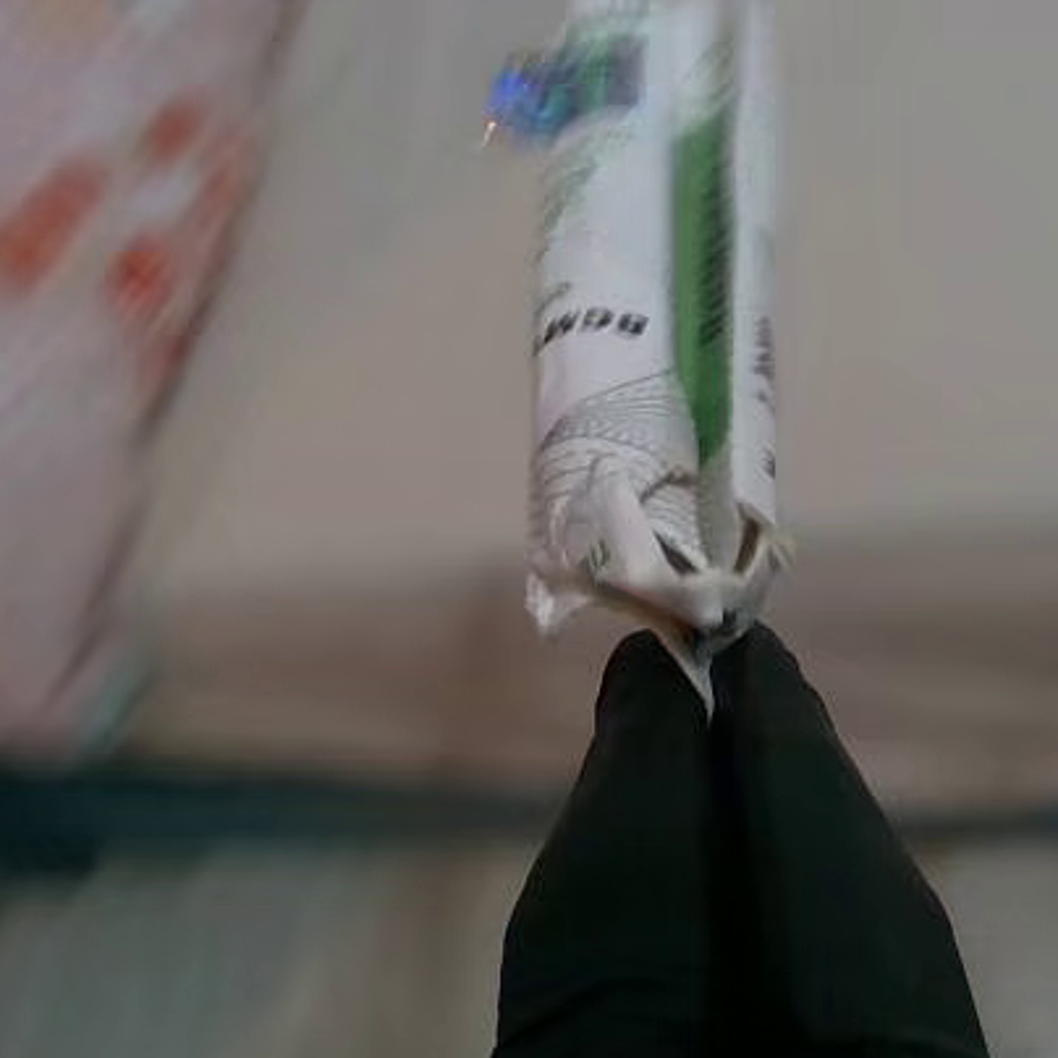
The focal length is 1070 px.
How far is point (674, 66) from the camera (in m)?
0.156
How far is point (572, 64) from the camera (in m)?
0.157
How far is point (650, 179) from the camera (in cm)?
14.4
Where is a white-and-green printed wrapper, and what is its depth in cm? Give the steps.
Pixel: (656, 362)
Edges: (538, 304), (769, 309)
Size in the image = sqrt((769 - 538)**2 + (309 - 304)**2) = 231 px
Actual size ~ 2.9 cm
Depth = focal length * actual size / size in the image = 1070 * 2.9 / 231 = 13.4 cm
